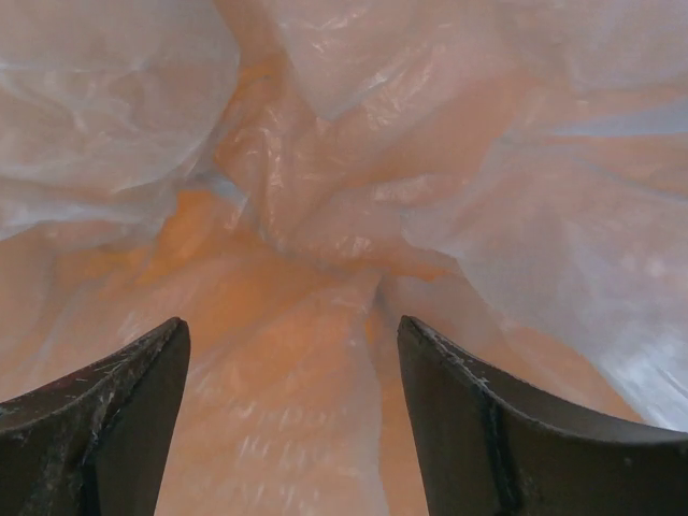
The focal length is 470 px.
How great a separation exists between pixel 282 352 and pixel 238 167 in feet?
0.34

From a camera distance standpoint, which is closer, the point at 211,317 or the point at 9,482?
the point at 9,482

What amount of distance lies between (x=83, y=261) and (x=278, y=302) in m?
0.10

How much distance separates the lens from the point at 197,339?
21.5 centimetres

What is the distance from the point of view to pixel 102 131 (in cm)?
13.1

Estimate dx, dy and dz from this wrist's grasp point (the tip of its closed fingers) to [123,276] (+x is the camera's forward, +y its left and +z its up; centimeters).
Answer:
(5.9, 8.6, 1.3)

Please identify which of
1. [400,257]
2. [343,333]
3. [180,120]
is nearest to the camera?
[180,120]

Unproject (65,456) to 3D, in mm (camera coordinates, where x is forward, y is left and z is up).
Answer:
(67, 43, -30)

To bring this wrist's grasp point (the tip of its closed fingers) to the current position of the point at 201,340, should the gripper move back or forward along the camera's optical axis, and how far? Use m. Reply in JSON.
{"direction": "forward", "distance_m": 0.067}

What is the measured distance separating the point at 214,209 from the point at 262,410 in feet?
0.36

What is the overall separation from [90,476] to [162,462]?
43 mm

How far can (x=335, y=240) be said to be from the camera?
0.912ft

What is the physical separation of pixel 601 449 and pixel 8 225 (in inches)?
5.72

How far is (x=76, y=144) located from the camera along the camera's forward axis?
128 mm

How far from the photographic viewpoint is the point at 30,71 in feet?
0.35

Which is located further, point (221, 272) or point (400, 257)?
point (400, 257)

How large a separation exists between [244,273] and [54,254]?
0.316 ft

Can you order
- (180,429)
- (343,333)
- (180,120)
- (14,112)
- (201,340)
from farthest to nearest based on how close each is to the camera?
(343,333), (201,340), (180,429), (180,120), (14,112)

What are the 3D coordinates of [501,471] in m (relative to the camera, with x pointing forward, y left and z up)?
(0.076, -0.025, -0.034)

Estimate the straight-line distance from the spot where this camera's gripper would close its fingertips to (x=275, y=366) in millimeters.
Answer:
76

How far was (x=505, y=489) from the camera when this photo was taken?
7.5 centimetres

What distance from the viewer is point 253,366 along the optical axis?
21.2cm

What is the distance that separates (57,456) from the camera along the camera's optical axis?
64 mm

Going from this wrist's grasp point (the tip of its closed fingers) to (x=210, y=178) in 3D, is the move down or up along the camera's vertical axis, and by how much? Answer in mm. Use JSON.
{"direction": "up", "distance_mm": 64}

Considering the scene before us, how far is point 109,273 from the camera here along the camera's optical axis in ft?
0.66

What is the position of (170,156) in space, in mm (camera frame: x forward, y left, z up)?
(155, 60, 35)

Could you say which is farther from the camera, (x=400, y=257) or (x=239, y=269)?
(x=400, y=257)
